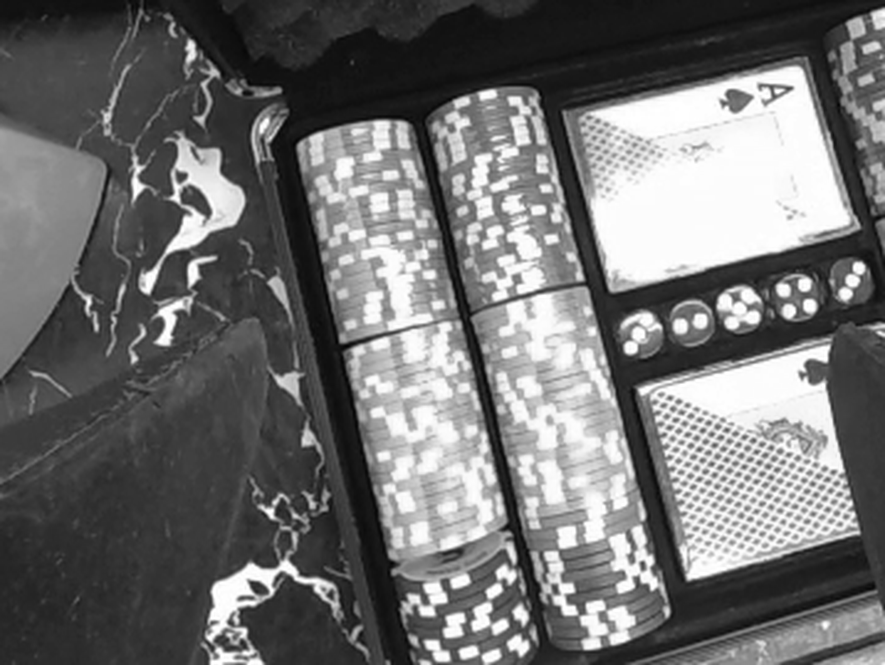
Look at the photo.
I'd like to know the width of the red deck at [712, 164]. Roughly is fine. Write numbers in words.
Ninety millimetres
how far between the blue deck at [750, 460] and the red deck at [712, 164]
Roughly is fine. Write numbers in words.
One hundred one millimetres
